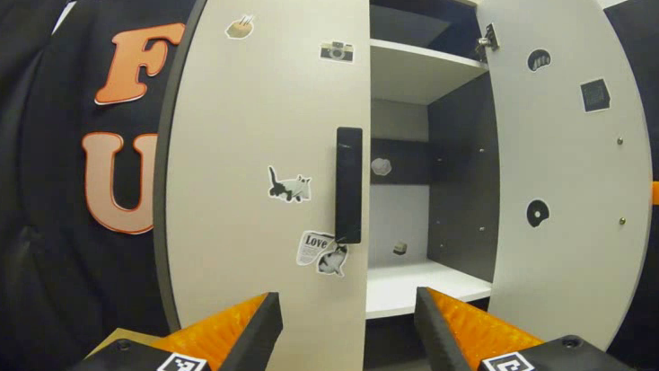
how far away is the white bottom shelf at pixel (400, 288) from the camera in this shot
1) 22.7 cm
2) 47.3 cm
2) 47.3 cm
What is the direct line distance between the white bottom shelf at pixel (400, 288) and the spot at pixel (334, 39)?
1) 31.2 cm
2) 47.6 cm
2) 47.6 cm
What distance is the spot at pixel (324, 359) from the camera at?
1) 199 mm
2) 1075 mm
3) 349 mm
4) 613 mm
3) 349 mm
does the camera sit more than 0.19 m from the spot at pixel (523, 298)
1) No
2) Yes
2) Yes
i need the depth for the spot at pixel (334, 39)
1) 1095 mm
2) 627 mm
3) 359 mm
3) 359 mm
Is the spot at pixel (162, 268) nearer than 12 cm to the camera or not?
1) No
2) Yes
1) No
